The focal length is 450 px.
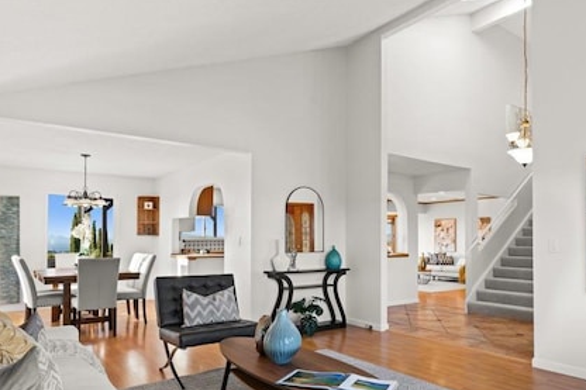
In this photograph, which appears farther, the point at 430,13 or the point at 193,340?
the point at 430,13

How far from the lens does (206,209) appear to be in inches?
336

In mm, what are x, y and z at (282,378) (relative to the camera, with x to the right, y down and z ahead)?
(-53, 995, 2413)

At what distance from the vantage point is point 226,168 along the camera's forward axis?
6.35 m

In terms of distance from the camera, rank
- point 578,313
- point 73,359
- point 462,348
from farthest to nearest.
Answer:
point 462,348, point 578,313, point 73,359

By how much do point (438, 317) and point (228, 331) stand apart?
12.1 ft

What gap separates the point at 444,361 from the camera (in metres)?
4.01

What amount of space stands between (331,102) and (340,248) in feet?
6.53

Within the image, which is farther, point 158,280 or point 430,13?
point 430,13

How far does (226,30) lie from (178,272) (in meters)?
5.42

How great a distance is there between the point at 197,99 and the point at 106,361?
9.28ft

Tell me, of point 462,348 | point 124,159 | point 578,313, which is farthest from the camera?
point 124,159

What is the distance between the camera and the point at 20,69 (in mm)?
3429

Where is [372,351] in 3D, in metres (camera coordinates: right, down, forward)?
(0.83, 1.62, 4.52)

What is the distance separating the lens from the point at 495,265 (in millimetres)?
6875

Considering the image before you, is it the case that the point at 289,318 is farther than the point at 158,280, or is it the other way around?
the point at 158,280

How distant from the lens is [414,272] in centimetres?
782

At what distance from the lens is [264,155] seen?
5.64 m

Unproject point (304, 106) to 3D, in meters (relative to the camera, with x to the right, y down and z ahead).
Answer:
(0.18, -1.14, 5.98)

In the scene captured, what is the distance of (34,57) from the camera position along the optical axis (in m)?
3.19

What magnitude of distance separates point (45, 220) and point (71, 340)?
217 inches

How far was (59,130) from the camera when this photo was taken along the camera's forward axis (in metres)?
4.54

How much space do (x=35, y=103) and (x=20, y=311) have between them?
15.1 ft
